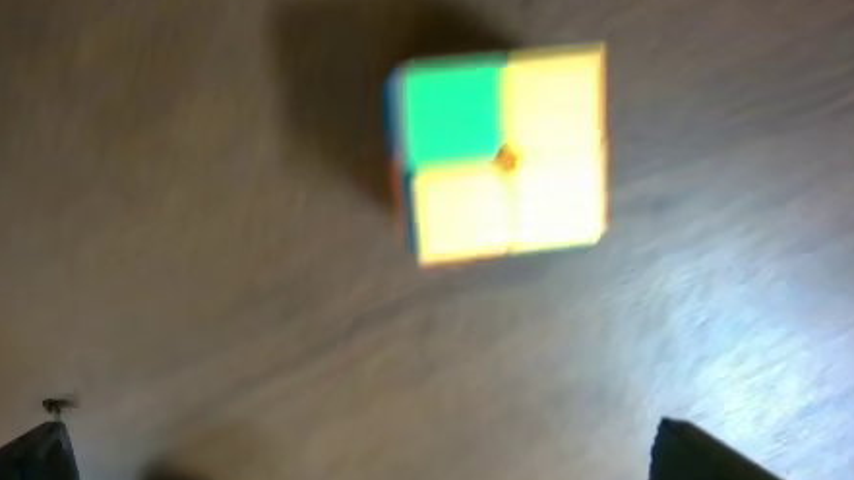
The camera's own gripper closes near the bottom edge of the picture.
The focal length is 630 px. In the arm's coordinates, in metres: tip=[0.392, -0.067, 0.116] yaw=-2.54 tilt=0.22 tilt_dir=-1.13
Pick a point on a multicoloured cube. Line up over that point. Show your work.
Multicoloured cube: at (496, 117)
Where the gripper would land: (336, 252)
Offset right in the picture: about 0.039 m
Offset up in the picture: about 0.048 m
Picture right, in the arm's axes = (cos(yaw), sin(yaw)) = (cos(-2.54), sin(-2.54)) = (-0.824, -0.566)
Picture up, in the arm's axes = (-sin(yaw), cos(yaw)) = (0.566, -0.824)
Move = offset right * picture right + offset up * picture up = 0.039 * (-0.824, -0.566) + 0.048 * (0.566, -0.824) = (-0.005, -0.062) m
Goal = tip + move = (0.392, -0.067) + (-0.005, -0.062) = (0.387, -0.129) m
Length of the move = sqrt((-0.005)^2 + (-0.062)^2) = 0.062 m
Lined up before moving (within 0.02 m)? 0.062 >= 0.02, so no
